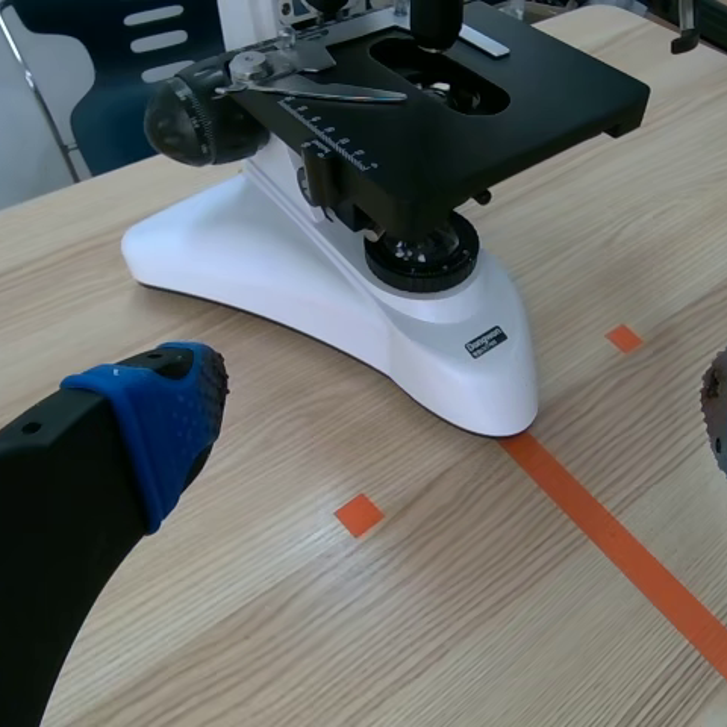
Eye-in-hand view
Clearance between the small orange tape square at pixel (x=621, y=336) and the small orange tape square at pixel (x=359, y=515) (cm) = 20
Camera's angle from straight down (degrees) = 38
